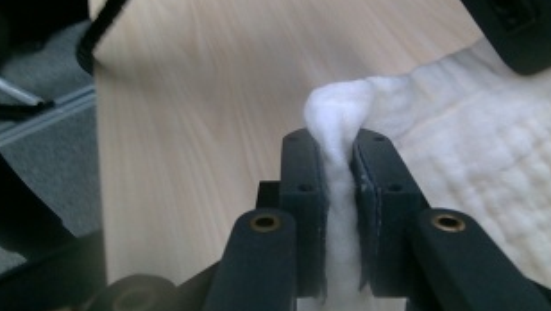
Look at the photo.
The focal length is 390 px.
**Question:** which is deeper the spot at pixel x=344, y=270 or the spot at pixel x=271, y=70
Reply in plain English.
**Answer:** In this photo, of the spot at pixel x=344, y=270 and the spot at pixel x=271, y=70, the more distant one is the spot at pixel x=271, y=70.

**Question:** Is the distance from the camera to the spot at pixel x=88, y=263 smaller than the distance from the camera to the spot at pixel x=466, y=33? Answer yes or no.
**Answer:** No.

**Question:** Say the depth of the spot at pixel x=351, y=168. (in cm) Reply in plain English.
**Answer:** Looking through the camera, the spot at pixel x=351, y=168 is about 9.4 centimetres away.

**Question:** Of the spot at pixel x=118, y=47 and the spot at pixel x=299, y=167, which sits deeper in the scene? Reply in plain English.
**Answer:** Comparing the spot at pixel x=299, y=167 and the spot at pixel x=118, y=47, the more distant object is the spot at pixel x=118, y=47.

